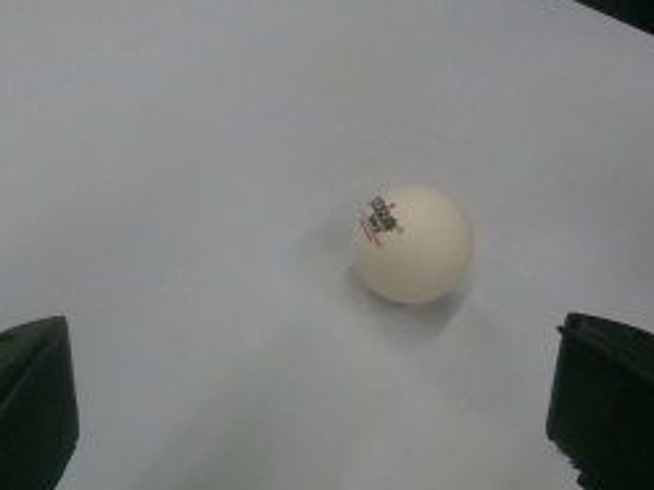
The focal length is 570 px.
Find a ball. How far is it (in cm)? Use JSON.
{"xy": [410, 243], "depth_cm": 17.6}
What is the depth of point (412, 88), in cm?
29.0
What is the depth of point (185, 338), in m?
0.184
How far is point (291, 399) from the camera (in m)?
0.176
